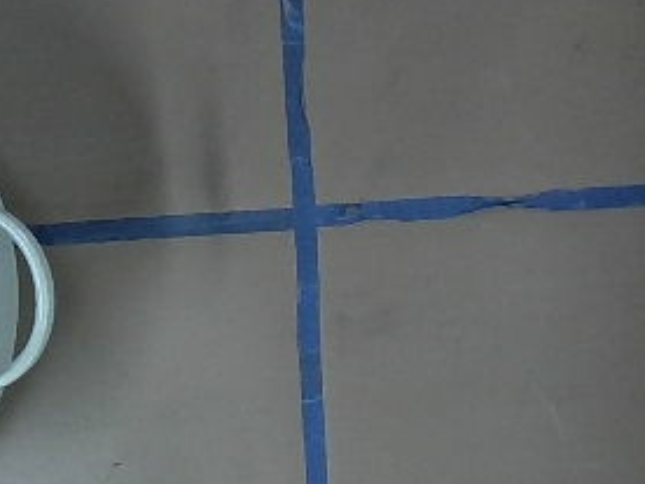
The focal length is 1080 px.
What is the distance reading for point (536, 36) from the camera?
49.1 centimetres

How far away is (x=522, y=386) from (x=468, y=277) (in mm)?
57

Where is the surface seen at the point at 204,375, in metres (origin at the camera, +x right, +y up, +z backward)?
(-0.054, -0.061, -0.490)

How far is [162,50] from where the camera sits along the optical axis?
1.585 feet

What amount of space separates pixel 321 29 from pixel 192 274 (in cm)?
12.2

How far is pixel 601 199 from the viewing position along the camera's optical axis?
49.7 centimetres

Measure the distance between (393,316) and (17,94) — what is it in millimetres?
195

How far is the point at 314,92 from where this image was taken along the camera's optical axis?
0.487m

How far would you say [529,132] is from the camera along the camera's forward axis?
0.493 m

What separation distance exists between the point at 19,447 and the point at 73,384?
0.040 m

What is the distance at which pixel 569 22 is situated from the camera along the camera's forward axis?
49.2 cm

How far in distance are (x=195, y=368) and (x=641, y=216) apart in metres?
0.211

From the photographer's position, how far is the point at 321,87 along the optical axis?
0.487m

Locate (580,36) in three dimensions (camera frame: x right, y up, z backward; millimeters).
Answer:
(112, 88, -493)

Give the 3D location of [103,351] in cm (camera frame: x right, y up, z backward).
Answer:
(-10.0, -5.0, -48.7)

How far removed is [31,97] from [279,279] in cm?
13.7

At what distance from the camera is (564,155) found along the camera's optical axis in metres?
0.494

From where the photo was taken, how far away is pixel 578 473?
502mm
